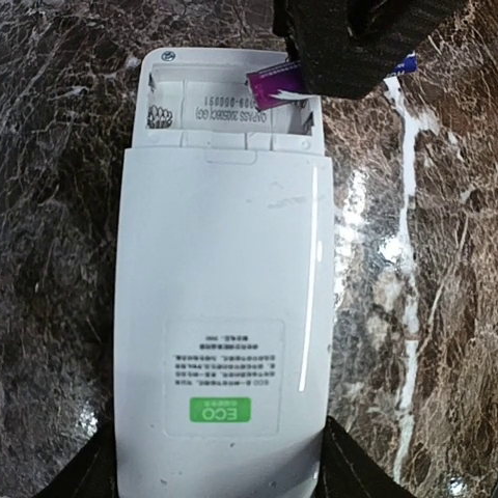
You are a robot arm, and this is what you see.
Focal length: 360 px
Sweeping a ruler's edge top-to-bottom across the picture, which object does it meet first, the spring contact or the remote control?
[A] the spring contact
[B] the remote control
A
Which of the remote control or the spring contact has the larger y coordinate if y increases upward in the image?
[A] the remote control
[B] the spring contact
B
